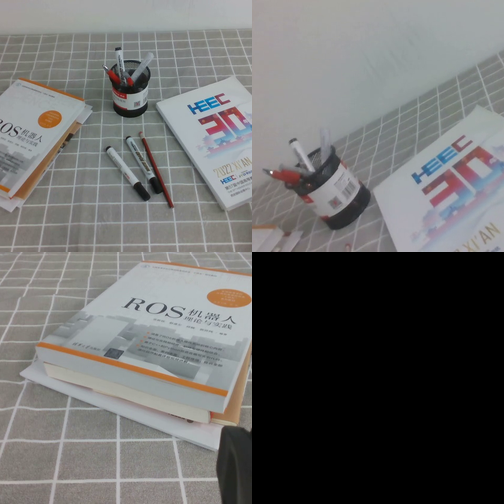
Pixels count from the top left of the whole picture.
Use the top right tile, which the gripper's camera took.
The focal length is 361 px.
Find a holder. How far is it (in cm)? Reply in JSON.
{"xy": [333, 195], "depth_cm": 52.8}
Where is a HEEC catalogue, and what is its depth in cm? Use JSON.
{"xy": [465, 192], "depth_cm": 42.2}
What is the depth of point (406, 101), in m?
0.834
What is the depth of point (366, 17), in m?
0.744
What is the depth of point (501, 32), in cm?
75.3
